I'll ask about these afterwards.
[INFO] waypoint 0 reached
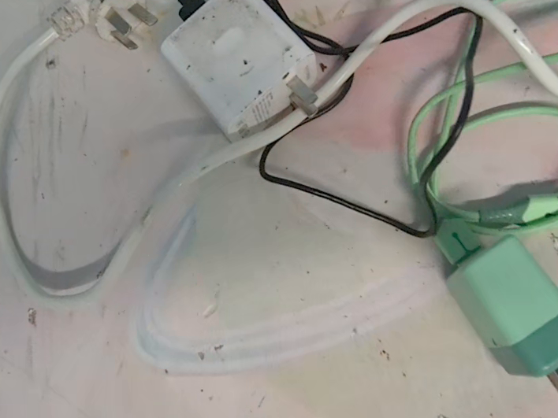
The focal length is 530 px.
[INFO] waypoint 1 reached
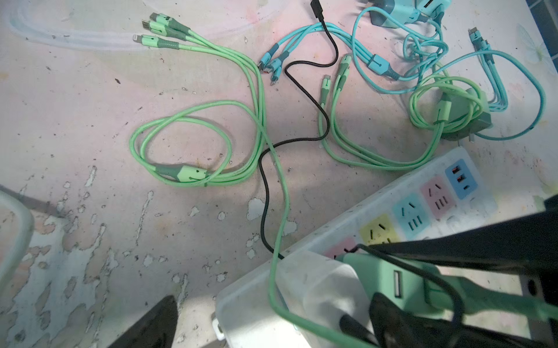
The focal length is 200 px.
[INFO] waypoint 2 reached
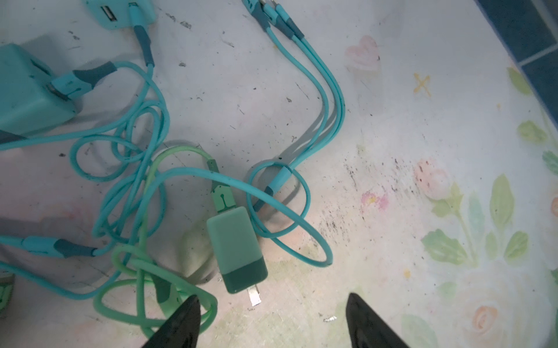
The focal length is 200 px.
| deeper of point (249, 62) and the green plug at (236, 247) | Point (249, 62) |
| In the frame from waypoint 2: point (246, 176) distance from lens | 16.1 cm |
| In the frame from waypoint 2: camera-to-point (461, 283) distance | 18.8 cm |
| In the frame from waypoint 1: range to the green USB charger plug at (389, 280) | 9.2 cm |
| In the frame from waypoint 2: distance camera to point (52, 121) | 12.9 cm |
